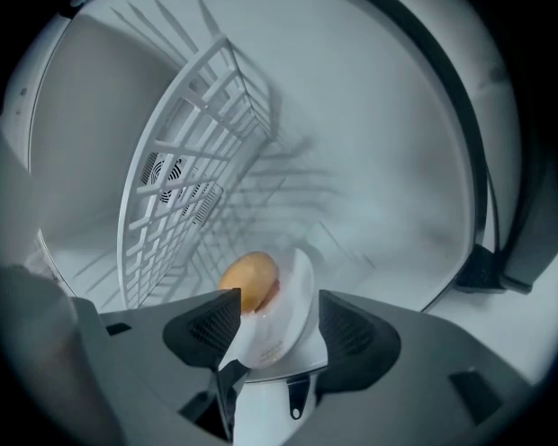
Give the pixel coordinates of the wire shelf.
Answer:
(188, 181)

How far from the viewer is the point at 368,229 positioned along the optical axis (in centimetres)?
11.4

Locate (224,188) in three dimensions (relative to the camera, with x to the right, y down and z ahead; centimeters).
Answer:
(-9.6, -6.1, 22.7)

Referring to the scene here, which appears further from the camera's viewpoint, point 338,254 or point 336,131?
point 338,254

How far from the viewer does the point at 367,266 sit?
0.09 metres

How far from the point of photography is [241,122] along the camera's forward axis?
0.13m

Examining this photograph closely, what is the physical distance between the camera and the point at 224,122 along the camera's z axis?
0.337ft

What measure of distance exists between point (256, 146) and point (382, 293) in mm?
238

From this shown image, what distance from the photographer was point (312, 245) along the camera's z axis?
17.8 cm

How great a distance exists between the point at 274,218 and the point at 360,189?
16.2 centimetres

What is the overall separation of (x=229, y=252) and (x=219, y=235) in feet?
0.14

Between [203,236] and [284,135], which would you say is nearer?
[284,135]

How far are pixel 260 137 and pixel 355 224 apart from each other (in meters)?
0.19

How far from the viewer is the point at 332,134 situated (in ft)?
0.23

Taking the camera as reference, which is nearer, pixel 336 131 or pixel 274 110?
pixel 336 131

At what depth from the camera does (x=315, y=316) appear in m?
0.10

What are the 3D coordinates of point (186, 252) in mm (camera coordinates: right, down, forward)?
(-210, 67, 273)

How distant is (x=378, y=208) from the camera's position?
102 mm
